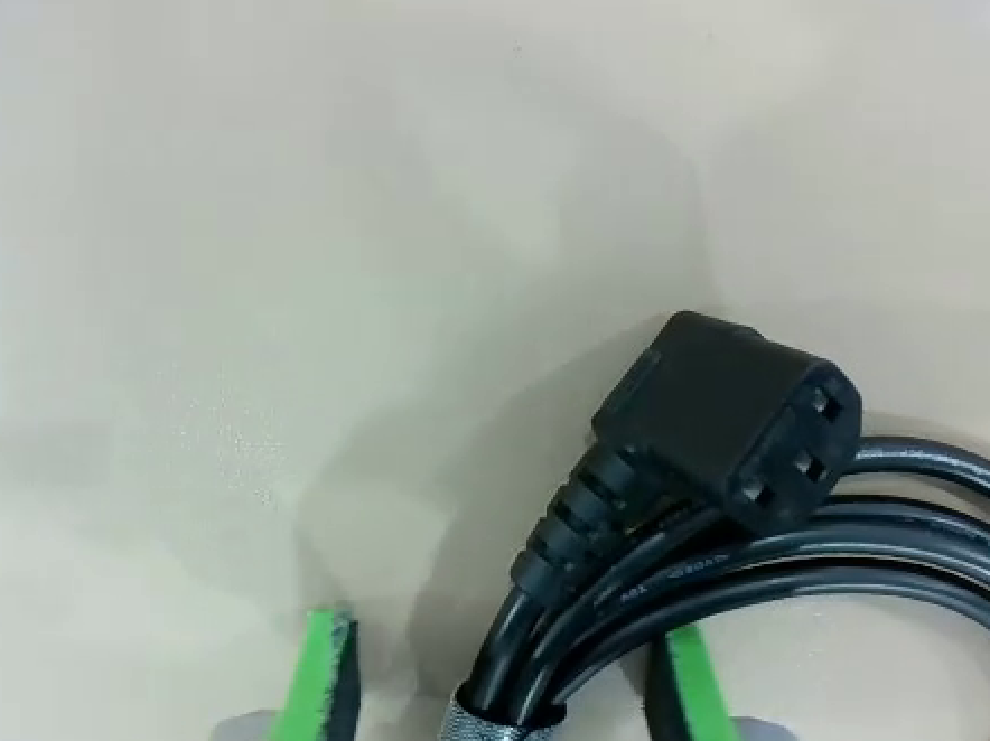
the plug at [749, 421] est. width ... 2.2 cm
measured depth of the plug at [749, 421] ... 9.3 cm
